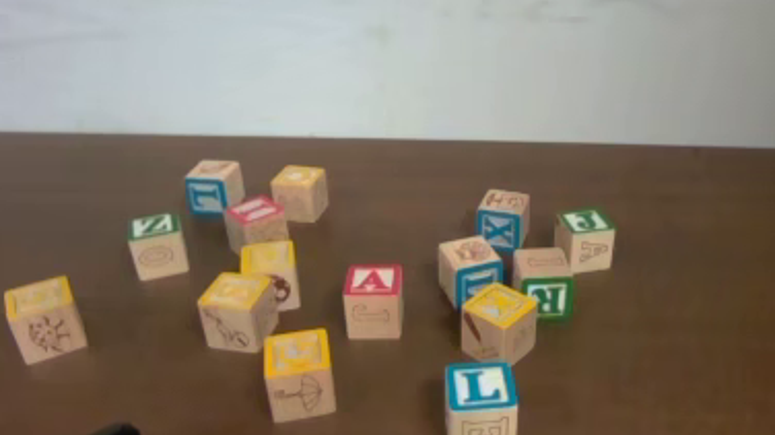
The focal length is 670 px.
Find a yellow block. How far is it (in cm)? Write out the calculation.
Pixel: (297, 353)
Endpoints: (264, 357), (329, 348)
Size in pixels = √((329 − 264)² + (357 − 348)²) = 66 px
Physical size ≈ 3.1 cm
Distance = focal length × physical size / size in pixels = 670 × 3.1 / 66 = 31.5 cm
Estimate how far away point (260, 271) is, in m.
0.391
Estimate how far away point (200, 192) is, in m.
0.494
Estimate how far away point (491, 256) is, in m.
0.399
